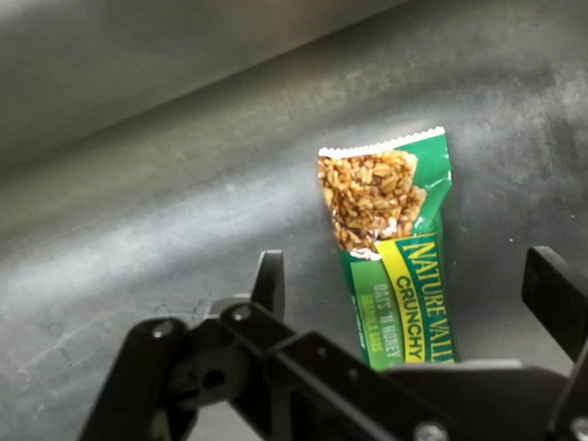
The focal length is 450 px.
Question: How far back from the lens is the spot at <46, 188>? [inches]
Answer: 8.1

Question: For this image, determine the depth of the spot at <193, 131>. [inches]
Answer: 7.6

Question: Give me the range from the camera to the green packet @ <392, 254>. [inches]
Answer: 7.0

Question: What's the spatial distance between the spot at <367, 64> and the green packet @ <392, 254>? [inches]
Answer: 3.0

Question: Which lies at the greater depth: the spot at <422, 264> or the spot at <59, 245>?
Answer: spot at <59, 245>

